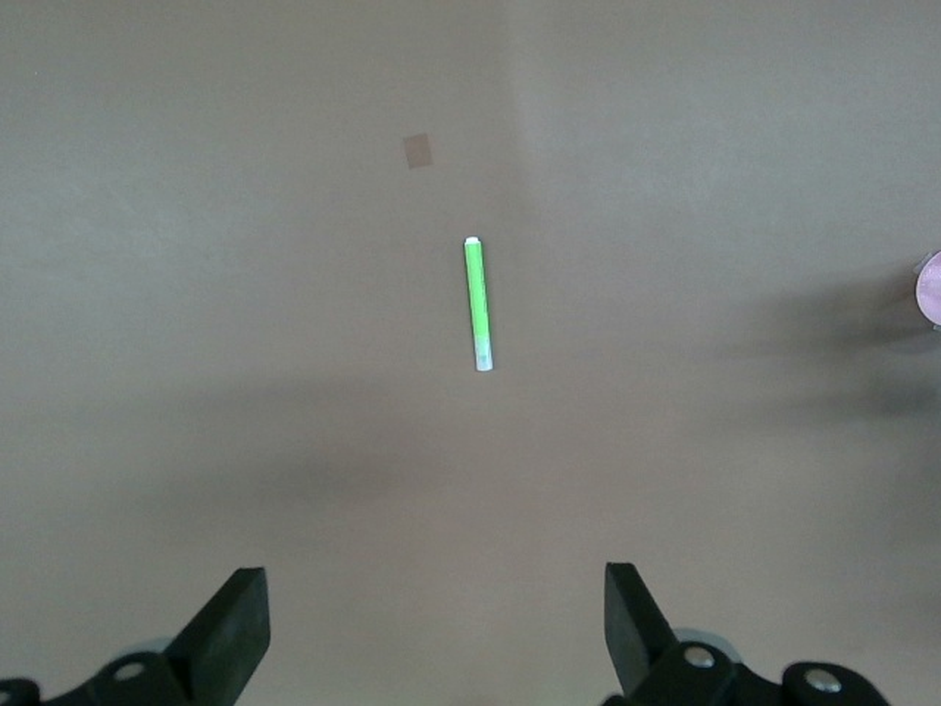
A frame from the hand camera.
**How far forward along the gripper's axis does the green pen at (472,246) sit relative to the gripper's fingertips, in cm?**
40.7 centimetres forward.

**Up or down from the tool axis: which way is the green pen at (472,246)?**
Up.

